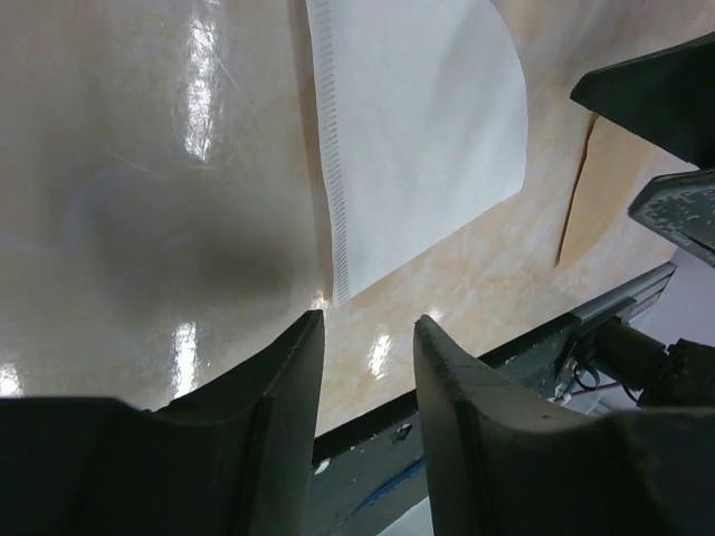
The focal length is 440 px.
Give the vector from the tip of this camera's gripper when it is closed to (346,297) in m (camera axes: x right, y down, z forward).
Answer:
(-0.007, -0.008, 0.023)

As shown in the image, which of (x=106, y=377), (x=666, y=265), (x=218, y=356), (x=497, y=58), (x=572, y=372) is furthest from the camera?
(x=666, y=265)

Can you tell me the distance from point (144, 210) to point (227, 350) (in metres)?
0.057

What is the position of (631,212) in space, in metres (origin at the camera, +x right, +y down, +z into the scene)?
(0.082, -0.017, 0.132)

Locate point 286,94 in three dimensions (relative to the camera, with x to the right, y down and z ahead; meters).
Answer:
(-0.020, -0.046, 0.114)

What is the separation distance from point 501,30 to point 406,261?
0.095m

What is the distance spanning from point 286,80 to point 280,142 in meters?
0.016

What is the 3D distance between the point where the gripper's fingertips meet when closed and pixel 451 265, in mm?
82

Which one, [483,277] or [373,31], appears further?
[483,277]

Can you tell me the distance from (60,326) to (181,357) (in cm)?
3.6

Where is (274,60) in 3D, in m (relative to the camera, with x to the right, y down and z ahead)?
(-0.022, -0.052, 0.108)

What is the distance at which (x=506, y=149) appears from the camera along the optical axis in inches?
7.81

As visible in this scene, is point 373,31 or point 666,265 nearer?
point 373,31

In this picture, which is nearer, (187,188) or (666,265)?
(187,188)

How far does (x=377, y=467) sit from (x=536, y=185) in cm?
19.1

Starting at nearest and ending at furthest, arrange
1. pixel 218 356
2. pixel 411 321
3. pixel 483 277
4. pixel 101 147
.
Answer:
pixel 101 147 → pixel 218 356 → pixel 411 321 → pixel 483 277

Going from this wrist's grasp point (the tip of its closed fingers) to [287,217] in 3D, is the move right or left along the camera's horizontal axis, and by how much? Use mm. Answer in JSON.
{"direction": "left", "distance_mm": 24}

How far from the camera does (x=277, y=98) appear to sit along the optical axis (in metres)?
0.113

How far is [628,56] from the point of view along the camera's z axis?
23.7 cm

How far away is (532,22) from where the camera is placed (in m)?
0.168

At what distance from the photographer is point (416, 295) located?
0.207 m

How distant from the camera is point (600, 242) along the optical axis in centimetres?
37.0

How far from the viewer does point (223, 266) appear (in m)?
0.127

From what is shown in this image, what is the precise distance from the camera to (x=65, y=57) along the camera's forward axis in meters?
0.081

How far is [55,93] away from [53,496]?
0.081 metres

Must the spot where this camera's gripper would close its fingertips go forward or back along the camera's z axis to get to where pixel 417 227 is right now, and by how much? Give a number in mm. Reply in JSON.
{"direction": "forward", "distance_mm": 32}

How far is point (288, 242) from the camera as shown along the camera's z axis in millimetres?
139
